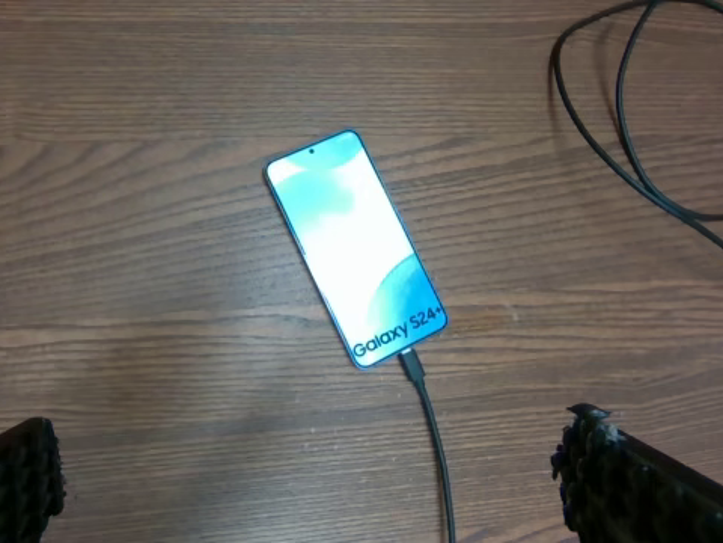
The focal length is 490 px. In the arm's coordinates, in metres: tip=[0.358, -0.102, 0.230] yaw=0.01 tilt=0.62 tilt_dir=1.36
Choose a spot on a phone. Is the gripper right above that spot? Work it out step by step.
Phone: at (344, 219)
Where the gripper would land: (237, 375)
Error right in the image ≈ 0.070 m
Error up in the image ≈ 0.107 m
Image right, in the arm's axes = (cos(yaw), sin(yaw)) = (cos(0.01), sin(0.01)) = (1.000, 0.010)
Image up, in the arm's axes = (-sin(yaw), cos(yaw)) = (-0.010, 1.000)
Move = error right × image right + error up × image up = 0.070 × (1.000, 0.010) + 0.107 × (-0.010, 1.000) = (0.069, 0.108) m
New position = tip + move = (0.358, -0.102) + (0.069, 0.108) = (0.427, 0.006) m
Length of the move = √(0.069² + 0.108²) = 0.128 m
Lined up (within 0.02 m)? 0.128 ≥ 0.02, so no
